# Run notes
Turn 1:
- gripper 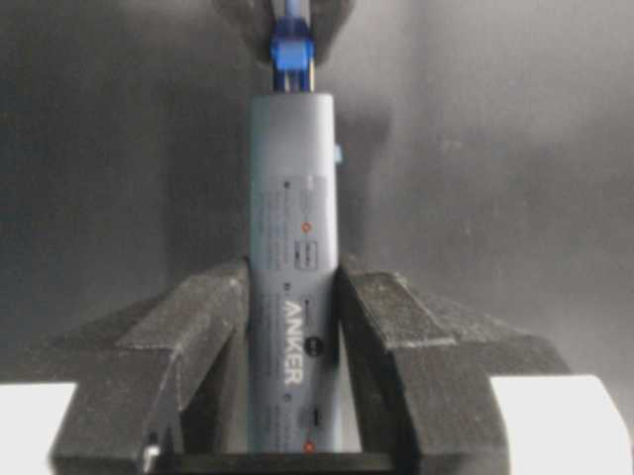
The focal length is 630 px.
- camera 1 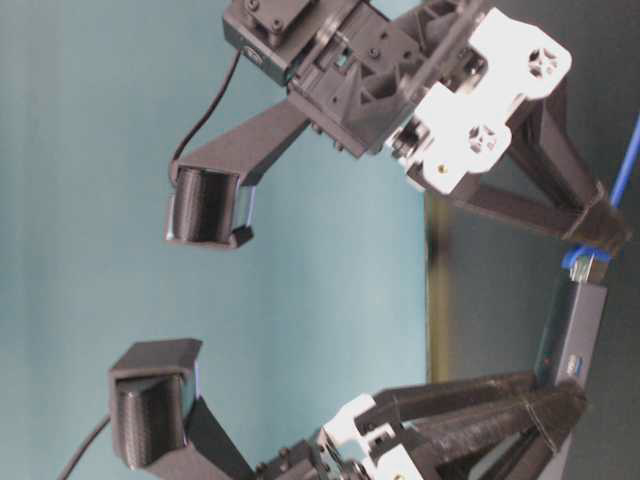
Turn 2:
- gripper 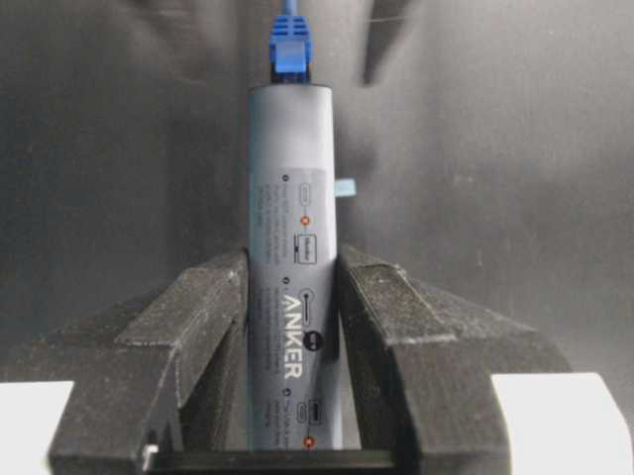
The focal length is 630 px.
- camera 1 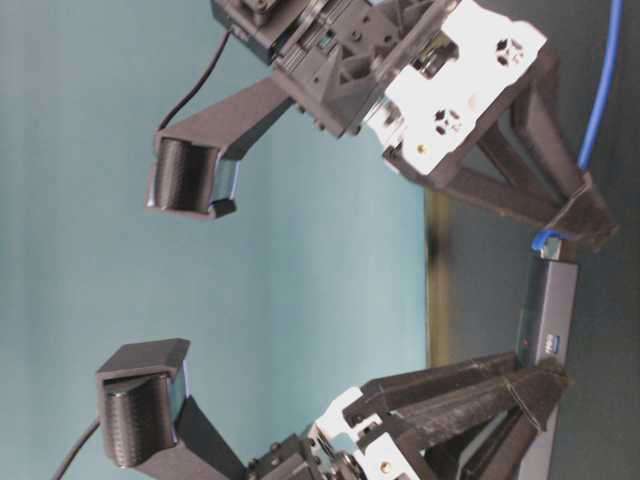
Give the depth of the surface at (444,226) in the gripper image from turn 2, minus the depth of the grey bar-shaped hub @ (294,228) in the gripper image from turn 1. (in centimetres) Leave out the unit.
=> 4.5
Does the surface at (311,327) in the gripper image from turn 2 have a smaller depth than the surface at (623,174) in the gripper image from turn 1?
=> yes
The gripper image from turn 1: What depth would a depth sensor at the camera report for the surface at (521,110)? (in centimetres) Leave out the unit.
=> 17.6
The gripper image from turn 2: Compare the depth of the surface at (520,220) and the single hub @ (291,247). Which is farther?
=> surface at (520,220)
